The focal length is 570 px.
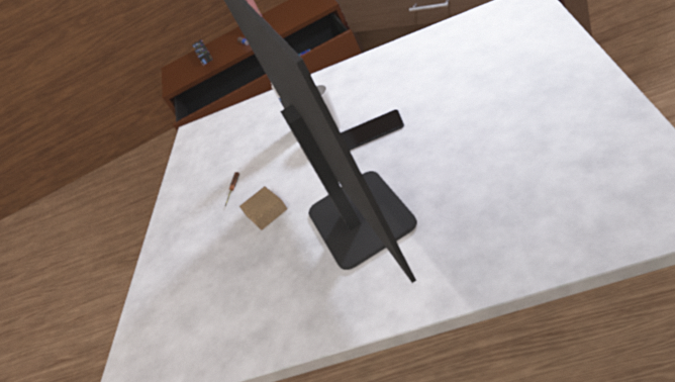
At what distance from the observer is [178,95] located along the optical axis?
233.8cm

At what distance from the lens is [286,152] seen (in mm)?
1407

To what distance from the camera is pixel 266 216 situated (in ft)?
3.988

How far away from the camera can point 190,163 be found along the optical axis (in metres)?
1.562

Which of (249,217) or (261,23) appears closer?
(261,23)

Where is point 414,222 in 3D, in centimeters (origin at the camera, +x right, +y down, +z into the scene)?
(14.2, 5.9, 104.2)

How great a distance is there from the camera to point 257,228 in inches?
48.59

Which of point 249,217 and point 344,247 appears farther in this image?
point 249,217

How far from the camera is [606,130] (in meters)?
1.024

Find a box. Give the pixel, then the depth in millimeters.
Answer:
(263,207), 1226 millimeters

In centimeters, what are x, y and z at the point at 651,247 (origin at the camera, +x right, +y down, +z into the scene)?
(46.1, 8.2, 82.6)

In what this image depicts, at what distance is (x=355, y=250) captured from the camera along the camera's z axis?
1053mm

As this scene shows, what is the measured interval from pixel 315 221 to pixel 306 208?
0.221ft

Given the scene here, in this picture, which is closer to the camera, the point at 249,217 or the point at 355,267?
the point at 355,267

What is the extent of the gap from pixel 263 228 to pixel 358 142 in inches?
11.48

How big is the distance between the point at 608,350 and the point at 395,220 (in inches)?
34.64

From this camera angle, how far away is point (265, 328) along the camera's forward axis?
1019 mm

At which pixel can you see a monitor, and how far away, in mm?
(333, 230), 1115 mm

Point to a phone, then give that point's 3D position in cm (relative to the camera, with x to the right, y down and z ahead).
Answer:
(373, 129), at (8.3, -14.2, 131.0)

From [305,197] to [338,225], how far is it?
0.501 feet
